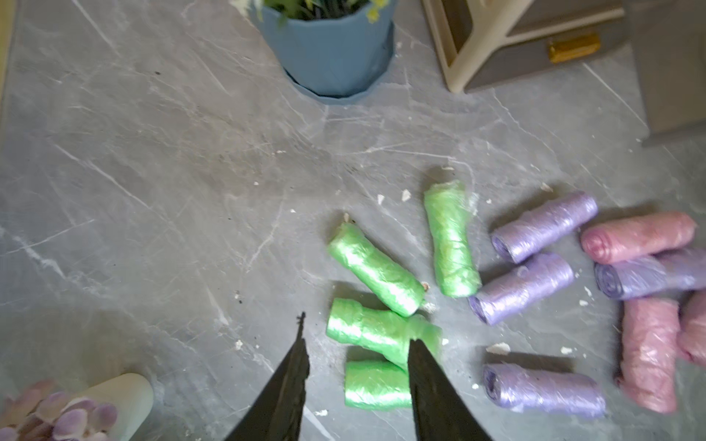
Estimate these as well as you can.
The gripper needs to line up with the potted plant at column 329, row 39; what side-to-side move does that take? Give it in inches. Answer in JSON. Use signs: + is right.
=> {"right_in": -0.7}
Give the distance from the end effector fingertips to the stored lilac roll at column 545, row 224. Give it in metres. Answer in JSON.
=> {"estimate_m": 0.251}
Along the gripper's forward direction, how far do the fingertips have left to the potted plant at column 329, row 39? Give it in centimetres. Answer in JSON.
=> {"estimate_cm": 14.4}
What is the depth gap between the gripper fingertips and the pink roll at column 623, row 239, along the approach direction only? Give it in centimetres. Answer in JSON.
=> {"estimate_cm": 15.1}
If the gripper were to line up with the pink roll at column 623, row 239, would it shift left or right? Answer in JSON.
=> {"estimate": "right"}
